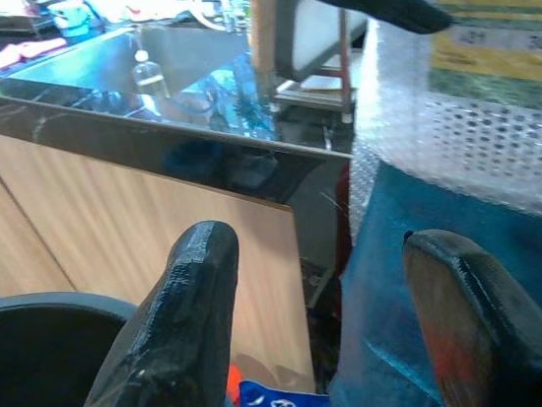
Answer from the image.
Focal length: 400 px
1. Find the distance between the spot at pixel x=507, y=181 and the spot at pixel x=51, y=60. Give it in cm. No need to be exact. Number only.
112
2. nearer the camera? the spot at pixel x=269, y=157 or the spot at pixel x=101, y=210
spot at pixel x=269, y=157
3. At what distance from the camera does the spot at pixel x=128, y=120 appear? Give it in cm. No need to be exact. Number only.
64
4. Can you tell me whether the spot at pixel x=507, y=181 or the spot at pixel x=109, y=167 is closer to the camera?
spot at pixel x=507, y=181
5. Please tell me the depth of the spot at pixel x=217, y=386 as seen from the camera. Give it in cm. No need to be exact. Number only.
7
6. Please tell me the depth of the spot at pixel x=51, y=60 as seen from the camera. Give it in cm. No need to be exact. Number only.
102
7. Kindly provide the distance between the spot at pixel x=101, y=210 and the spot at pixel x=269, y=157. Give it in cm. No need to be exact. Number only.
57
